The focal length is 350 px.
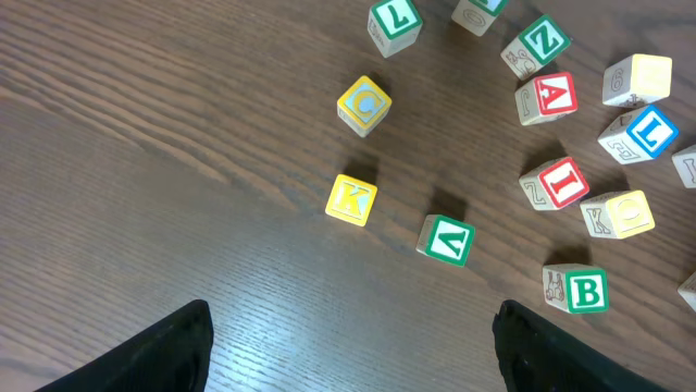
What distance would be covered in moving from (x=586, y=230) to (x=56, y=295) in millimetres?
424

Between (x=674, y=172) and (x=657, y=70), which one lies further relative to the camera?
(x=674, y=172)

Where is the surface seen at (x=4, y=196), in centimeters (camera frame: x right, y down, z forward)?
(-27.2, 0.0, 27.5)

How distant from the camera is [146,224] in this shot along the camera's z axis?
27.6 centimetres

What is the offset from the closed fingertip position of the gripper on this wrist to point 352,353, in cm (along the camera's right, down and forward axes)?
(0.3, 8.9, 18.0)

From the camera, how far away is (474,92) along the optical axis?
0.287 metres

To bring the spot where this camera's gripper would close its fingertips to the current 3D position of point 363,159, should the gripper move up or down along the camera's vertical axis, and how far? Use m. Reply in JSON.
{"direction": "up", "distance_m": 0.063}

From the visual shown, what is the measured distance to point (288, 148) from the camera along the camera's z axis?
282 mm

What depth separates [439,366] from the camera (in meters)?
0.276

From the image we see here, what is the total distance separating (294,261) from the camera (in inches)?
10.92

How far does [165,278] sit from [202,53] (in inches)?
7.13

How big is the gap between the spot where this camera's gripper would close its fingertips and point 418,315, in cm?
19.9

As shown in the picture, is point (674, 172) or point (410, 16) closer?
point (410, 16)

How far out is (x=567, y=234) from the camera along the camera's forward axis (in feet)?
0.928

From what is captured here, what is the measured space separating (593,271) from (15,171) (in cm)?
44.6

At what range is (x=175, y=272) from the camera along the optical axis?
0.902ft

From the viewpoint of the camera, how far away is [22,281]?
0.892ft

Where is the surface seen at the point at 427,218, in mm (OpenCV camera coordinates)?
(59, 17, 271)

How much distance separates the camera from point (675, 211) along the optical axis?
0.286 m

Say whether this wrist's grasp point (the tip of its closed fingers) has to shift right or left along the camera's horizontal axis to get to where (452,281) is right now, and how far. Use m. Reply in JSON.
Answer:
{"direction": "right", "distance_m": 0.082}

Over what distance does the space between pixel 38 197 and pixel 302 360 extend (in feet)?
0.802

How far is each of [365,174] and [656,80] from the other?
0.228 meters

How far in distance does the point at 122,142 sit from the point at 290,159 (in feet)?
0.443

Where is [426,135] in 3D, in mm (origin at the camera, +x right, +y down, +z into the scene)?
(61, -49, 285)
